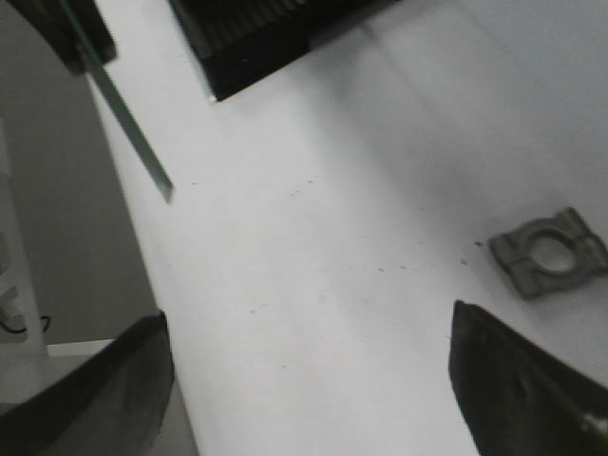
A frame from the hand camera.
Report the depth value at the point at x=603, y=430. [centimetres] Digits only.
6.3
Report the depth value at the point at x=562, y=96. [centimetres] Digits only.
32.1
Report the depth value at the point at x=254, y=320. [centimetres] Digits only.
30.6
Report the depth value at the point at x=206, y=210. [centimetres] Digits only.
35.4
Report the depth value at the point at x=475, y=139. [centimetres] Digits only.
32.4
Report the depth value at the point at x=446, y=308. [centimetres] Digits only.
28.0
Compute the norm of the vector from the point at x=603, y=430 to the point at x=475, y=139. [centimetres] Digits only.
28.4
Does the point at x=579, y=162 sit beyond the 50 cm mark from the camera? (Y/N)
N
